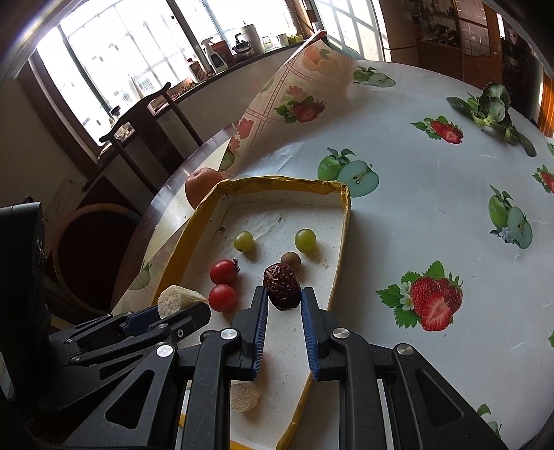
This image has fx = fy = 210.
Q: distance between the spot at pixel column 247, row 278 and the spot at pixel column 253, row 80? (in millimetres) 1323 millimetres
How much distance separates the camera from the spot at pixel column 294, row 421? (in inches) 4.6 inches
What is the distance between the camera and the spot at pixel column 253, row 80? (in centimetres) 105.6 centimetres
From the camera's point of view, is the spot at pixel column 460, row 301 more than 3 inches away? Yep
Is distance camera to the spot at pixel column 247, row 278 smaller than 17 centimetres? Nope
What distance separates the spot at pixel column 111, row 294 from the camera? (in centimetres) 107.5 centimetres
